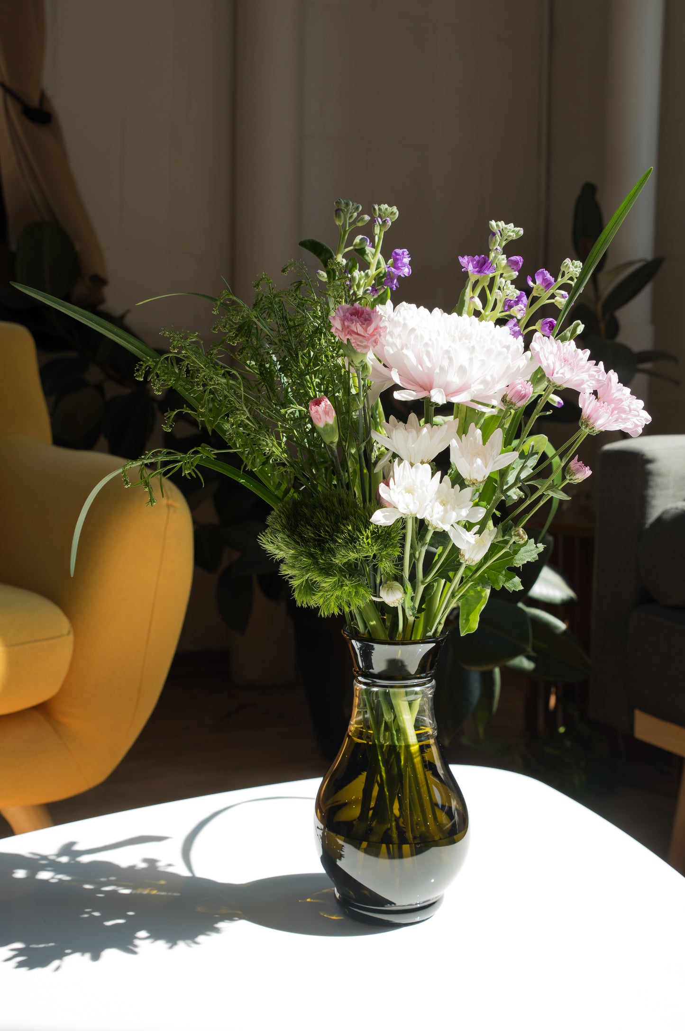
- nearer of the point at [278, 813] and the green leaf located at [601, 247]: The green leaf located at [601, 247]
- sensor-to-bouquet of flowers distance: 104 cm
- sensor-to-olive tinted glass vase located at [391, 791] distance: 102 cm
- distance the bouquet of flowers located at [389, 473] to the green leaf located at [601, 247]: 22 cm
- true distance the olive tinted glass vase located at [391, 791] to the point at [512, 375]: 31 cm
